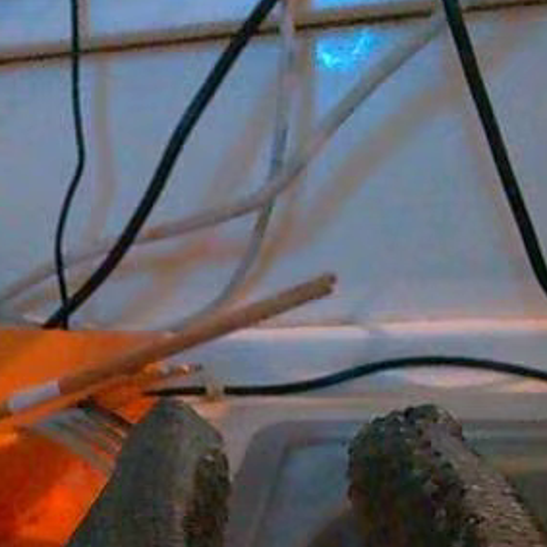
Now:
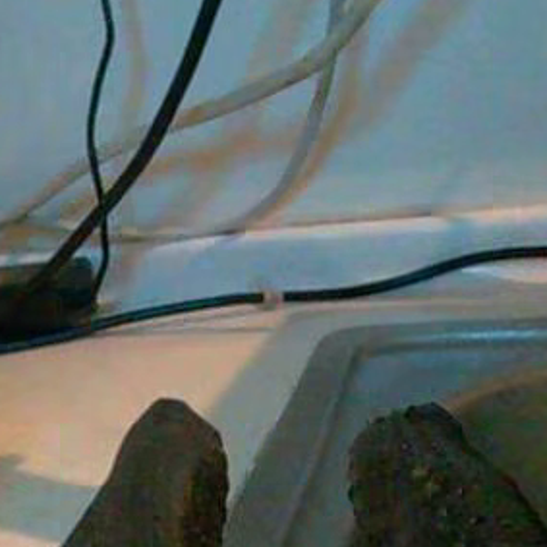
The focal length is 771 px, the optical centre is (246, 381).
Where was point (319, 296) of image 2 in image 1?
[255, 391]
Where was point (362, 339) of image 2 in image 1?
[293, 431]
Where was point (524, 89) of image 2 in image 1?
[430, 229]
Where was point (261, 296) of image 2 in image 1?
[204, 389]
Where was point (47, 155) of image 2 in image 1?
[14, 257]
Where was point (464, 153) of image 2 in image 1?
[381, 276]
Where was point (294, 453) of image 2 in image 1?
[238, 529]
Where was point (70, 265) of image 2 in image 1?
hidden
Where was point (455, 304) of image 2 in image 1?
[372, 403]
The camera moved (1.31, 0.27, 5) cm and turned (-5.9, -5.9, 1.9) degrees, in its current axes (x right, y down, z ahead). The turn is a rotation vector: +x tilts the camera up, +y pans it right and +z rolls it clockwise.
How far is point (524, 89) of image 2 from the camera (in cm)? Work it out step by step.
Match in image 1: (430, 229)
Lens distortion: small
Corrected for the turn = (430, 229) rotated by (5.9, 5.9, -1.9) degrees = (516, 131)
Parallax in y = 131 − 89 = 42 px
Pixels from centre = 131 − 381 = -250 px
Depth = (focal length × move down − pixels from centre × move ahead) / parallax = (771 × 0.27 − (-250) × 5) / 42 = (208.17 − (-1250)) / 42 = 1458.17 / 42 = 34.7 cm
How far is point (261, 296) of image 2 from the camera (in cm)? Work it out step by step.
Match in image 1: (204, 389)
Lens distortion: small
Corrected for the turn = (204, 389) rotated by (5.9, 5.9, -1.9) degrees = (282, 309)
Parallax in x = 282 − 261 = 21 px
Pixels from centre = 282 − 246 = 36 px
Depth = (focal length × move right − pixels from centre × move ahead) / parallax = (771 × 1.31 − 36 × 5) / 21 = (1010.01 − 180) / 21 = 830.01 / 21 = 39.5 cm
